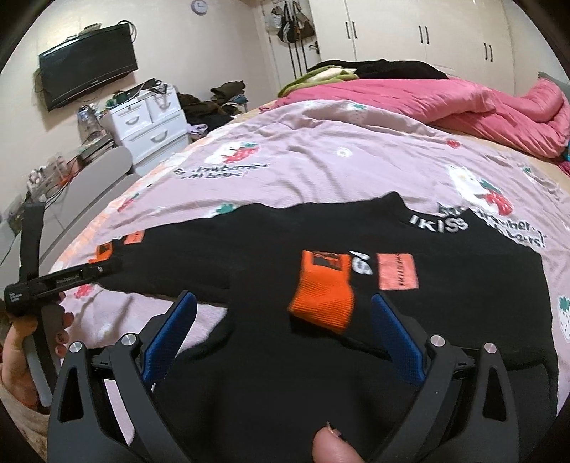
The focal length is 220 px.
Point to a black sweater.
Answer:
(249, 356)

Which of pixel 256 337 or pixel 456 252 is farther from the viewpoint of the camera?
pixel 456 252

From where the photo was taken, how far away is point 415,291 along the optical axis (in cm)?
18.2

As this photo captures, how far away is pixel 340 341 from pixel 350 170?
29.5cm

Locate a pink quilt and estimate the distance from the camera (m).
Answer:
(427,99), 0.495 m

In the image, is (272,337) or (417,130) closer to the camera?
(272,337)

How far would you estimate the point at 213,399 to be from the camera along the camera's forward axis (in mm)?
131

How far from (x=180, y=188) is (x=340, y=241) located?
362 mm

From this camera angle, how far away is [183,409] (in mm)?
121

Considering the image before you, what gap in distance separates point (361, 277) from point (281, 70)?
3.417 meters

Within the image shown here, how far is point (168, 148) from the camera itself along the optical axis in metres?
1.308

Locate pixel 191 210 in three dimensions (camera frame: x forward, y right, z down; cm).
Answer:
(36.0, -16.2, -4.0)

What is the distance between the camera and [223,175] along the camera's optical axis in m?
0.440

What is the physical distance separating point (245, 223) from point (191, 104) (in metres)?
1.668

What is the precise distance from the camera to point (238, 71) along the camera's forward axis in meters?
2.159

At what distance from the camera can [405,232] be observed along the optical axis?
9.58 inches

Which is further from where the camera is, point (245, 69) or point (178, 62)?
point (245, 69)

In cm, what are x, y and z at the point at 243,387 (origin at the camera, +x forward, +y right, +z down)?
(13.9, -3.2, 12.2)

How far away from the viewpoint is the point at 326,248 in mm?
240
